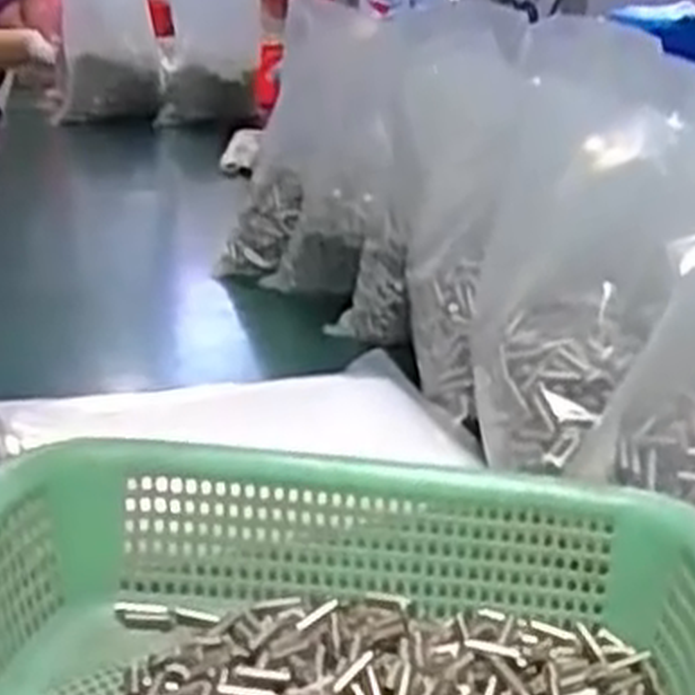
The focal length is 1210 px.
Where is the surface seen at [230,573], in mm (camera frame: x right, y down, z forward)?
(-50, 98, 528)

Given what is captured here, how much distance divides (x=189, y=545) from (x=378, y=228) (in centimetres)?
39.4

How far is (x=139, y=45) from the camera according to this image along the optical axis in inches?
66.22

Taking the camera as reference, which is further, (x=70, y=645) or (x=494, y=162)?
(x=494, y=162)

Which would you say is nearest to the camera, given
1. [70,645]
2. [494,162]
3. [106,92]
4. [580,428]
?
[70,645]

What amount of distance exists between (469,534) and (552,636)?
5.7 cm

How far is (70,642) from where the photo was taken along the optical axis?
0.501 m

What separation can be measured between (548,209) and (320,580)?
10.17 inches

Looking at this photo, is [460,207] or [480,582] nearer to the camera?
[480,582]

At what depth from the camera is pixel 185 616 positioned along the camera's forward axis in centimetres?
51.7

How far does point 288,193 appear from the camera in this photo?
1.026 m

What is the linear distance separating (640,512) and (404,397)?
0.264 m

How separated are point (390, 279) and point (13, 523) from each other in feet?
1.399

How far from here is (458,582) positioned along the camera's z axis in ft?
1.696

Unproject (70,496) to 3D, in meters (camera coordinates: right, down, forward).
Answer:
(-0.113, 0.062, 0.514)

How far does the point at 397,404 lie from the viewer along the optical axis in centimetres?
73.8

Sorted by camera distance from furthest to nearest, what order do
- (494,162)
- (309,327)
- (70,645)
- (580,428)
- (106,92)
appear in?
(106,92) → (309,327) → (494,162) → (580,428) → (70,645)

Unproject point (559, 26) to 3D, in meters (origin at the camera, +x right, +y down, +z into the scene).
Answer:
(0.175, -0.265, 0.991)

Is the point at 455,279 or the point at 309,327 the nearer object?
the point at 455,279

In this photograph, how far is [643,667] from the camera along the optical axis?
478 mm

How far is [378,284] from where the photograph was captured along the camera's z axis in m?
0.873

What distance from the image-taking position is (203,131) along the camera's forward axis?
65.75 inches

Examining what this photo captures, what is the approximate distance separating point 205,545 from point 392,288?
371mm
